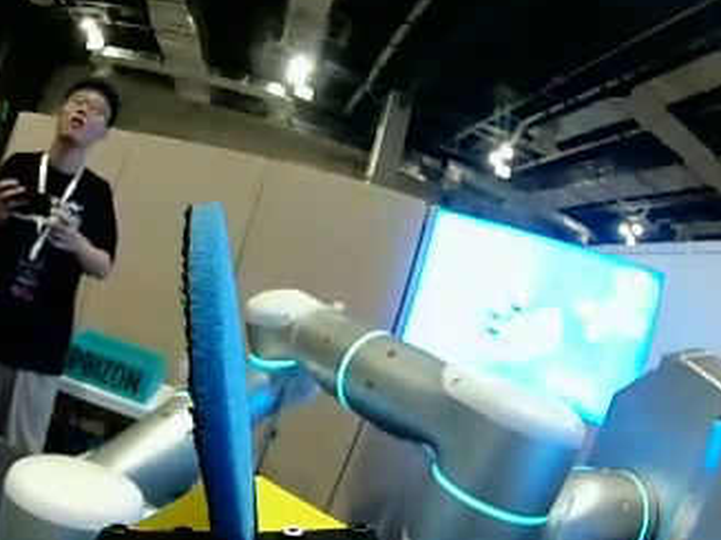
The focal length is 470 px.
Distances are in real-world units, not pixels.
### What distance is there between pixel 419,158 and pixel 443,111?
3.5 ft.

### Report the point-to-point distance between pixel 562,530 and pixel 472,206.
21.2 ft.

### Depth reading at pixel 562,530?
1.2 ft.

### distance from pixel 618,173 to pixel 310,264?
16.8 ft.

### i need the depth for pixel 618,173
18.0 ft.

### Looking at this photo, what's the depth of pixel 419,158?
22.6 ft.

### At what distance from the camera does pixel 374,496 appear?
7.3 ft.

